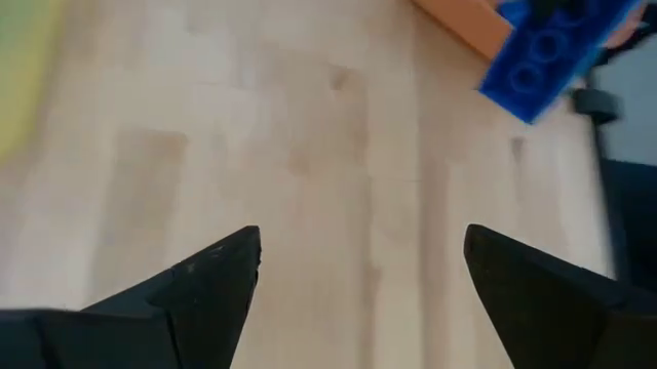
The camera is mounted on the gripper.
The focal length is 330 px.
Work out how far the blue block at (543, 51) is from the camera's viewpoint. About 5.5 in
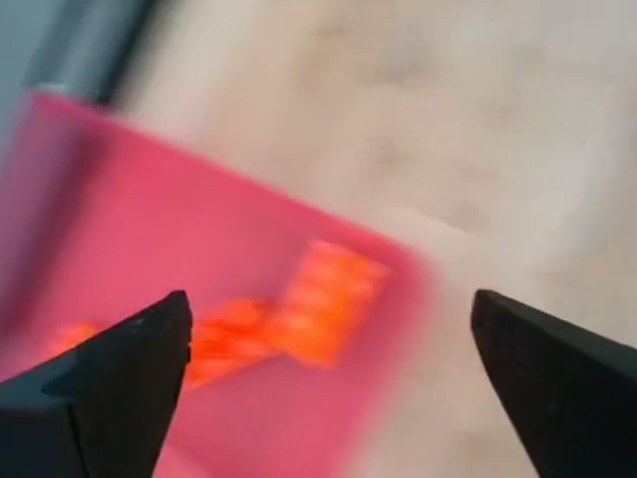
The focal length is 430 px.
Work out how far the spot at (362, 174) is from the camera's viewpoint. About 10.2 in
